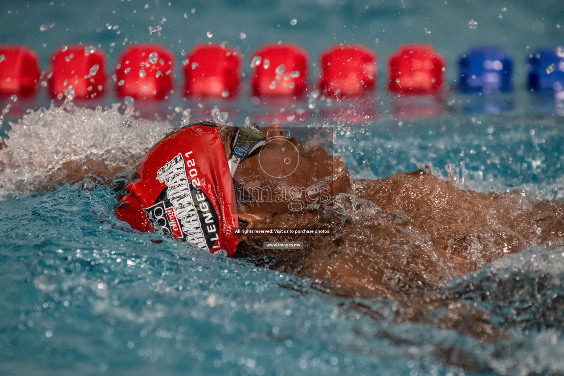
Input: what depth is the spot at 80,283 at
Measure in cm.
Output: 61.7 centimetres
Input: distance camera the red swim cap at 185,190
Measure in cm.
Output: 67.2 centimetres
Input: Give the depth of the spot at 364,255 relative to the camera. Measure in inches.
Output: 25.6 inches
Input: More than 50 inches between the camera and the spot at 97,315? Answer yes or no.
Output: no
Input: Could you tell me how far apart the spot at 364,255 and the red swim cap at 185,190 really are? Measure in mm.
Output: 201 millimetres
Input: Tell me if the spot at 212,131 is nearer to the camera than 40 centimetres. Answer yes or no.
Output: no
